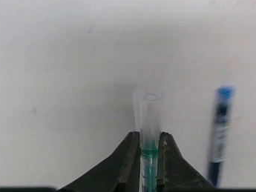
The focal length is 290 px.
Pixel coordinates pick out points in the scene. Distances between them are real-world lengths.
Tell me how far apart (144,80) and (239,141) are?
0.09 meters

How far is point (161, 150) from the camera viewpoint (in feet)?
0.38

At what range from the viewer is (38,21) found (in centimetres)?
20.0

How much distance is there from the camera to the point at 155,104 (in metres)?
0.21

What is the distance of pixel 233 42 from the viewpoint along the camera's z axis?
19.3 centimetres

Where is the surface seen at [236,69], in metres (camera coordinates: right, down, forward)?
(0.076, -0.019, 0.199)

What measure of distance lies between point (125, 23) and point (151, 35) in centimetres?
1.9

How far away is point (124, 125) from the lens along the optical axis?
0.722 ft

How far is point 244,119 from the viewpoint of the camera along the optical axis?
0.21 m

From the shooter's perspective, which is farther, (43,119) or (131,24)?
(43,119)

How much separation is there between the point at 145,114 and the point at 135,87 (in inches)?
0.83

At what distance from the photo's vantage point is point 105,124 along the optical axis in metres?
0.22

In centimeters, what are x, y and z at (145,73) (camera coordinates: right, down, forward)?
(1.3, -1.6, 20.5)

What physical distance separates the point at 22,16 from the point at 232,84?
0.15 meters

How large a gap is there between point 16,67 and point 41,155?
7.1cm

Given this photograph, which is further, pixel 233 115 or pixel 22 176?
pixel 22 176

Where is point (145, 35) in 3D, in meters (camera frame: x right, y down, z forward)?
(0.012, -0.040, 0.197)

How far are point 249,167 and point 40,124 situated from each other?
16.7 cm

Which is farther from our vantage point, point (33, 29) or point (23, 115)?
point (23, 115)

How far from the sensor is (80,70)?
0.21m

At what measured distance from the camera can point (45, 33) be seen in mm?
202
